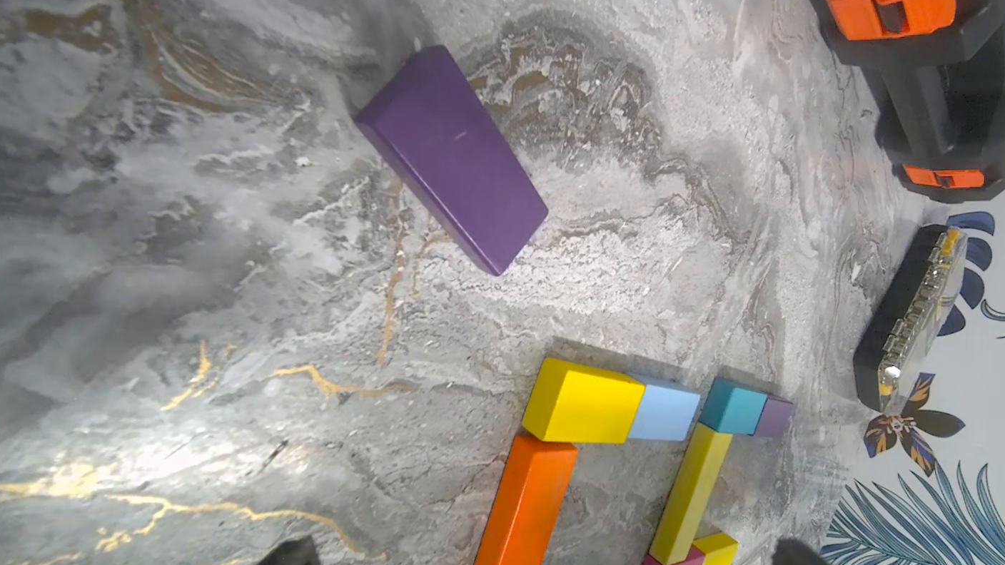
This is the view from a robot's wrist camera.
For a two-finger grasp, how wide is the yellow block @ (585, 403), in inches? 1.3 inches
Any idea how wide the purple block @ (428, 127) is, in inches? 1.2 inches
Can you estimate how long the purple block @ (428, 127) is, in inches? 2.4 inches
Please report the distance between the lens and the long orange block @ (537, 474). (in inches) 7.9 inches
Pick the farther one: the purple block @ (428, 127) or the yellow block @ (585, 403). the yellow block
